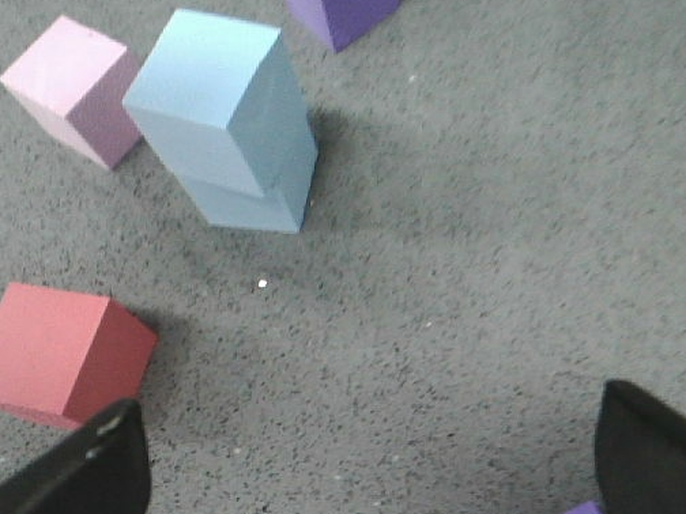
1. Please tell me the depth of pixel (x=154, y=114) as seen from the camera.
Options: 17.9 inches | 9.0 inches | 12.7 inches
12.7 inches
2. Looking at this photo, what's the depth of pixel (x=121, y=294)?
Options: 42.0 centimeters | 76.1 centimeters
42.0 centimeters
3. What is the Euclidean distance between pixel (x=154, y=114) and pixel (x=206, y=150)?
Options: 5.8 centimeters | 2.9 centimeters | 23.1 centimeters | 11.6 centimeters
2.9 centimeters
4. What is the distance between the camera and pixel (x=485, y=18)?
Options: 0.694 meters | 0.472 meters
0.472 meters
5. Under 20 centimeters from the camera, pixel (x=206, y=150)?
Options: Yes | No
No
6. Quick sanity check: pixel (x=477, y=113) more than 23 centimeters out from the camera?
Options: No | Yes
Yes
